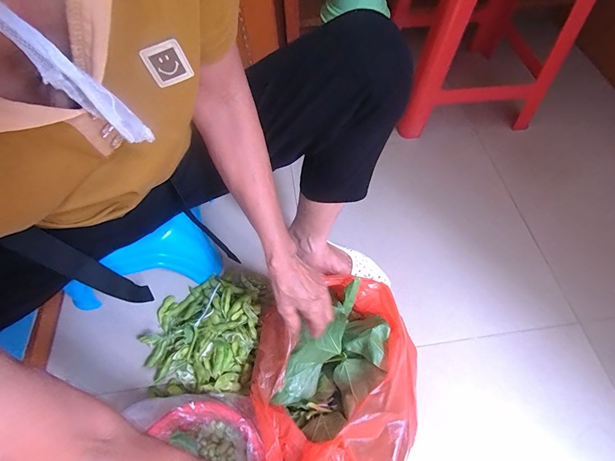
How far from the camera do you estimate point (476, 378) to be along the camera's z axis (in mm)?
573

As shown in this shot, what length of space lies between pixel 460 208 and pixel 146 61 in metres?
0.722

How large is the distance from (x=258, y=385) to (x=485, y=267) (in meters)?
0.513

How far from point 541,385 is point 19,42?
0.779 metres

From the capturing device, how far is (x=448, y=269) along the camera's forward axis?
67.9cm

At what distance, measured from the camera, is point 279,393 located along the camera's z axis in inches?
19.48

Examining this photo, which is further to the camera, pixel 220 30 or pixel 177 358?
pixel 177 358

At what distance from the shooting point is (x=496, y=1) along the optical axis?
2.912 ft

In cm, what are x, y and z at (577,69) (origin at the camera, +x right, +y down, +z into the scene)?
(85.0, -50.7, 101.5)

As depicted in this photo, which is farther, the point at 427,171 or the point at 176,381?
the point at 427,171

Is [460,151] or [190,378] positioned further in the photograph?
[460,151]

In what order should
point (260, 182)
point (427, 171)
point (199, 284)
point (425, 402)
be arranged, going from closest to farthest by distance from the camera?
1. point (260, 182)
2. point (425, 402)
3. point (199, 284)
4. point (427, 171)

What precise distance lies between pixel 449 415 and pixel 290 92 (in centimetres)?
56.6

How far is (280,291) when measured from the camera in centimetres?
41.6

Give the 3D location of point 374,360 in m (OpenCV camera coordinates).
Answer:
(0.097, 0.188, 0.466)

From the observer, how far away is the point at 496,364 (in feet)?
1.920

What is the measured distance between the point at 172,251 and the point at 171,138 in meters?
0.350

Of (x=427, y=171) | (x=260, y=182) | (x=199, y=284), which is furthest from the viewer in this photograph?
(x=427, y=171)

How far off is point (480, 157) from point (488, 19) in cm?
44.5

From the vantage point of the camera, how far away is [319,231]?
0.560 meters

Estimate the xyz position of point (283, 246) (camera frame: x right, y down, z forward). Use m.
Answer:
(-0.030, 0.020, 0.405)

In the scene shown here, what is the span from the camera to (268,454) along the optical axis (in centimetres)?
44.0

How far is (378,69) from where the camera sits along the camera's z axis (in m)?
0.338
